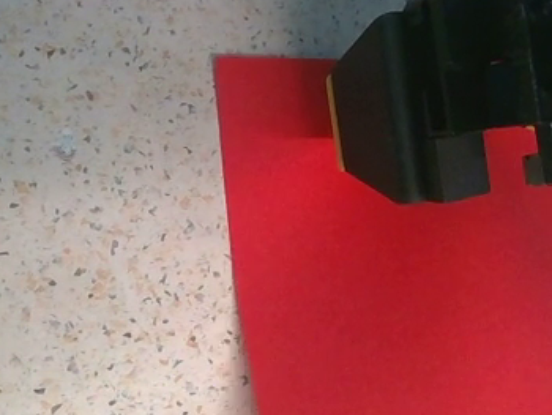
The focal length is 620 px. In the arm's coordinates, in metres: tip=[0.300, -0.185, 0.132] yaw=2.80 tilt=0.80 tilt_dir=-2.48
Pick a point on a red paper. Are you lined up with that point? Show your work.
Red paper: pixel (415, 332)
Where the gripper would land if lowered vertically: (93, 310)
Offset right in the image ≈ 0.126 m
Offset up in the image ≈ -0.012 m
Image right, in the arm's axes = (cos(yaw), sin(yaw)) = (cos(2.80), sin(2.80)) = (-0.942, 0.335)
Image up, in the arm's axes = (-sin(yaw), cos(yaw)) = (-0.335, -0.942)
Move = offset right × image right + offset up × image up = 0.126 × (-0.942, 0.335) + (-0.012) × (-0.335, -0.942) = (-0.115, 0.054) m
New position = tip + move = (0.300, -0.185) + (-0.115, 0.054) = (0.185, -0.131) m
Distance to move = √((-0.115)² + 0.054²) = 0.127 m
Lined up (within 0.02 m)? 0.127 ≥ 0.02, so no
